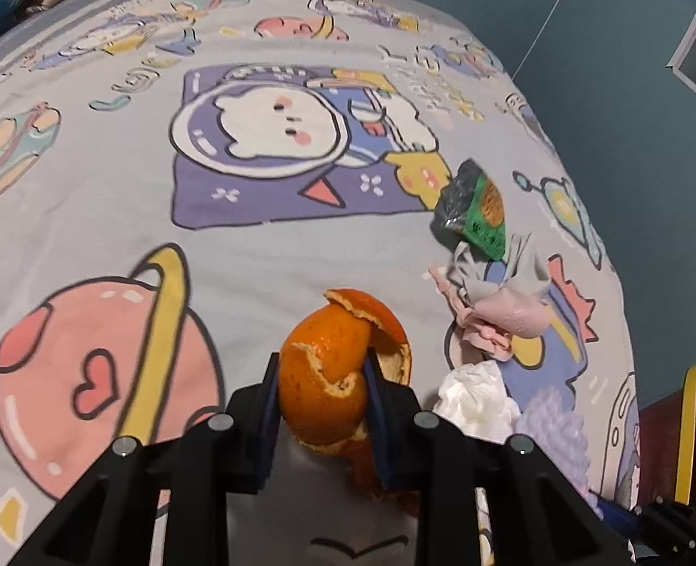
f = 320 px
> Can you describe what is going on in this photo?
A black gripper is holding or reaching around an orange peel above a surface covered with a pale cartoon-print sheet. To the right lie a green and dark wrapper, some crumpled grey, pink and white pieces, and a bumpy lavender item. A blue-green wall is visible behind them on the right.
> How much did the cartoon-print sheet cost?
The photo doesn't show a price, so I can't tell.
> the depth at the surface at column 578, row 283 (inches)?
Measured from the camera, the surface at column 578, row 283 is 10.9 inches away.
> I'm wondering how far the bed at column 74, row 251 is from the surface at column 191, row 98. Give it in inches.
Straight-line distance, the surface at column 191, row 98 to the bed at column 74, row 251: 7.7 inches.
